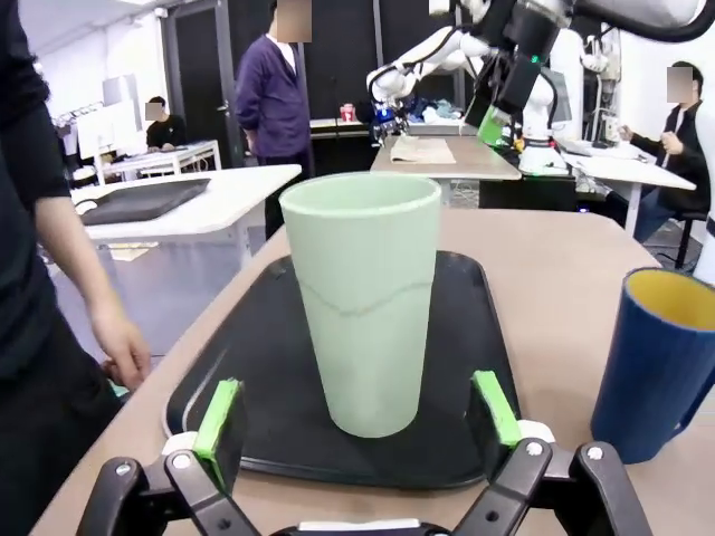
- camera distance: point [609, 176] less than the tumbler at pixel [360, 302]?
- No.
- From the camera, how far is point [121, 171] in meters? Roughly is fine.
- Approx. 3.4 m.
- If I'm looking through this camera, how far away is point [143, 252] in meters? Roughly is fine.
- Approx. 3.1 m.
